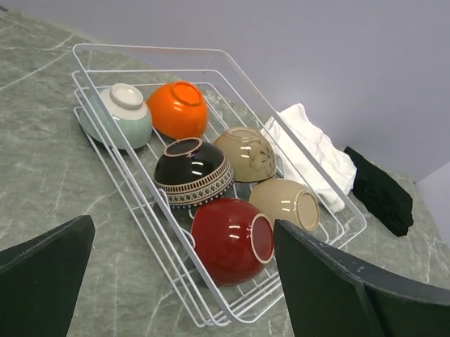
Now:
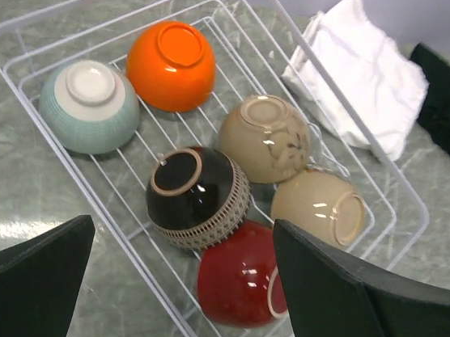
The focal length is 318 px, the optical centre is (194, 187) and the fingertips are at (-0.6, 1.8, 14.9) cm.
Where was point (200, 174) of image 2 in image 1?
[200, 148]
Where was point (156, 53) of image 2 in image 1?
[170, 94]
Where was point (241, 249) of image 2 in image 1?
[227, 209]
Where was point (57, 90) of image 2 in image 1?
[102, 96]
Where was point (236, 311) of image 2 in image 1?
[224, 261]
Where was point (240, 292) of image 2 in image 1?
[227, 244]
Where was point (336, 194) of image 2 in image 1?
[295, 191]
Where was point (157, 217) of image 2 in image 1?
[163, 178]
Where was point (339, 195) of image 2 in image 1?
[297, 191]
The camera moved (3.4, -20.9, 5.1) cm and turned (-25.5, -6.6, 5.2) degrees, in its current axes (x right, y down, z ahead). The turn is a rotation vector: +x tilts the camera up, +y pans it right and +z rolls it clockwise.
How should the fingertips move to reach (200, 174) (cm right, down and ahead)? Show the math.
Match in image 1: (200, 148)
Lens distortion: small
Without the rotation = (200, 148) rotated by (25.5, 6.6, -5.2) degrees = (230, -19)
Disparity in y = -19 - 174 = -193 px
Pixels from centre = -19 - 187 = -206 px
Depth = (focal length * move down - pixels from centre * move ahead) / disparity = (318 * (-20.9) - (-206) * 5.1) / (-193) = (-6646.2 - (-1050.6)) / (-193) = -5595.6 / (-193) = 29.0 cm
Right of the camera = (x - centre x) * depth / focal length = (200 - 194) * 29.0 / 318 = 0.5 cm
Down from the camera = (y - centre y) * depth / focal length = (174 - 187) * 29.0 / 318 = -1.2 cm
Offset = (right, down, depth) - fingertips = (0.5, -1.2, 29.0) - (-0.6, 1.8, 14.9) = (1.1, -3.0, 14.1) cm
Between the fingers? no
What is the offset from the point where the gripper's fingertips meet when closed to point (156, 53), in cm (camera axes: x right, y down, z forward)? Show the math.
Match in image 1: (170, 94)
Lens distortion: small
Without the rotation = (170, 94) rotated by (25.5, 6.6, -5.2) degrees = (187, -94)
Disparity in y = -94 - 53 = -147 px
Pixels from centre = -94 - 187 = -281 px
Depth = (focal length * move down - pixels from centre * move ahead) / disparity = (318 * (-20.9) - (-281) * 5.1) / (-147) = (-6646.2 - (-1433.1)) / (-147) = -5213.1 / (-147) = 35.5 cm
Right of the camera = (x - centre x) * depth / focal length = (156 - 194) * 35.5 / 318 = -4.2 cm
Down from the camera = (y - centre y) * depth / focal length = (53 - 187) * 35.5 / 318 = -15.0 cm
Offset = (right, down, depth) - fingertips = (-4.2, -15.0, 35.5) - (-0.6, 1.8, 14.9) = (-3.6, -16.8, 20.6) cm
Between the fingers? no
